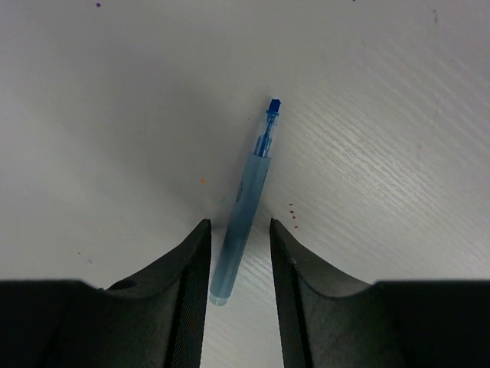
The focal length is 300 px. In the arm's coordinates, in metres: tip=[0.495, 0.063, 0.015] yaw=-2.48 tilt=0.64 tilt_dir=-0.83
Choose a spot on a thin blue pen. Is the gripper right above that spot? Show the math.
Thin blue pen: pixel (257, 164)
Spot straight below the gripper: (239, 226)
Error right in the picture ≈ 0.009 m
Error up in the picture ≈ 0.031 m
Picture right, in the arm's axes = (cos(yaw), sin(yaw)) = (cos(-2.48), sin(-2.48)) = (-0.789, -0.614)
Picture up, in the arm's axes = (-sin(yaw), cos(yaw)) = (0.614, -0.789)
Move = error right × picture right + error up × picture up = 0.009 × (-0.789, -0.614) + 0.031 × (0.614, -0.789) = (0.012, -0.030) m
New position = tip + move = (0.495, 0.063) + (0.012, -0.030) = (0.507, 0.033) m
Length of the move = √(0.012² + (-0.030)²) = 0.032 m
Lined up (within 0.02 m)? 0.032 ≥ 0.02, so no
